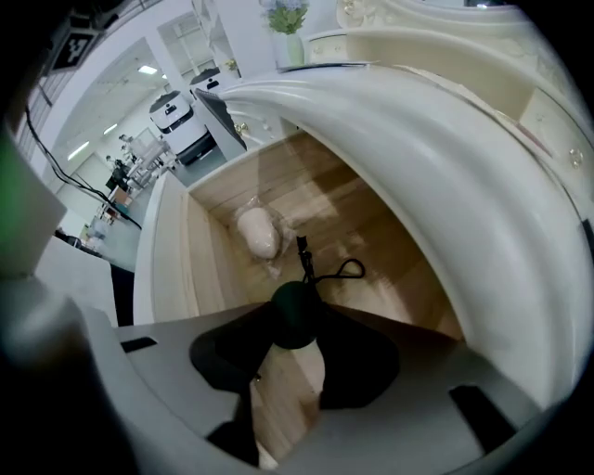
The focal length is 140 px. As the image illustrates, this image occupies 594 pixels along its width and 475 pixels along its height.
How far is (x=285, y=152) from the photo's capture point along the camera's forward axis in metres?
0.130

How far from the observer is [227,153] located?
92.8 cm

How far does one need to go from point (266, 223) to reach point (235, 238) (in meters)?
0.052

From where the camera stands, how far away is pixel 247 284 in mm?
141

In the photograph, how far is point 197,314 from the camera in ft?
0.221

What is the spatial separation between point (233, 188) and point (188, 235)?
0.065 meters

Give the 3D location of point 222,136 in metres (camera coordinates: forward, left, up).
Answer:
(0.789, 0.526, 0.680)

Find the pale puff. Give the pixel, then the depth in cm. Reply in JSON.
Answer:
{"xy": [258, 232], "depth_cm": 13.4}

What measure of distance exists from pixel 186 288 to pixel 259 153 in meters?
0.128

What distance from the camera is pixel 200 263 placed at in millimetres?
93

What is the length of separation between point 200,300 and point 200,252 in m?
0.040

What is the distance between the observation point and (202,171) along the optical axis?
1.658m

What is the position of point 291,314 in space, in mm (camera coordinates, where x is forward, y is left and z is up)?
(93, 4, -58)

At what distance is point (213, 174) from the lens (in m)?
0.116

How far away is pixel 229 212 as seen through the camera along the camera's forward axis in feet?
0.494

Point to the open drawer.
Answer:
(167, 269)
